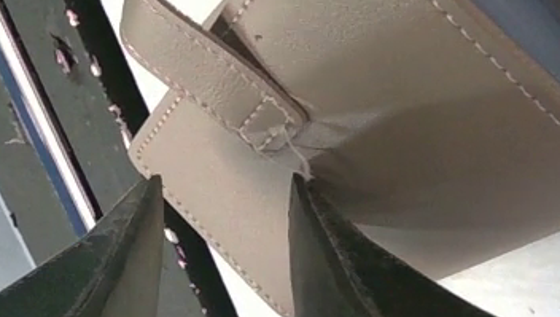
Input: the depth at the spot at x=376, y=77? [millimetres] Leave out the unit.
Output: 118
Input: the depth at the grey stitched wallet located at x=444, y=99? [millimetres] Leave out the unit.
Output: 113
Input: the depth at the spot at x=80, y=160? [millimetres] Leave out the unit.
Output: 256
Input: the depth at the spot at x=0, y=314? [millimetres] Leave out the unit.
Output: 77
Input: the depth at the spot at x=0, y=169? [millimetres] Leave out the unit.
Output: 300
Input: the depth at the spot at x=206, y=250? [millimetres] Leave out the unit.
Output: 236
